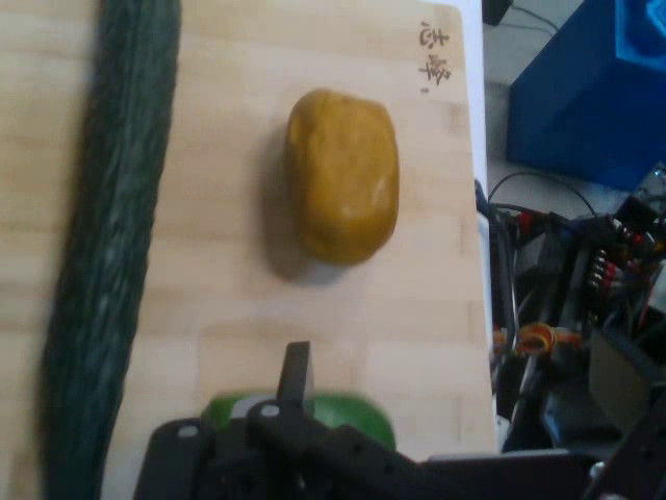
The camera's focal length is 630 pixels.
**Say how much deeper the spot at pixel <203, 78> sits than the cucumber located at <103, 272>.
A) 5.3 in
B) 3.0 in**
B)

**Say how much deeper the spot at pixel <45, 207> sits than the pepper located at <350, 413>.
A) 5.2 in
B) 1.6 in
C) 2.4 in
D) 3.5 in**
B)

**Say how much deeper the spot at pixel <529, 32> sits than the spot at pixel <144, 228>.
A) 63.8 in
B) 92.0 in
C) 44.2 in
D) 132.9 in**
C)

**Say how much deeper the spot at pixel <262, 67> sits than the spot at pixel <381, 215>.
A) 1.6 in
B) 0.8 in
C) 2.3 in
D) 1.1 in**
C)

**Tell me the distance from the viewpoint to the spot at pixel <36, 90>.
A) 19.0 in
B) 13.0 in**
B)

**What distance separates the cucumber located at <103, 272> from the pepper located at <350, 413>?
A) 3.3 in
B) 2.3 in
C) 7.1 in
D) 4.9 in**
D)

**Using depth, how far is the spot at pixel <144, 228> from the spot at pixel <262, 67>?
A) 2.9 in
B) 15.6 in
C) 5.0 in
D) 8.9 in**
C)

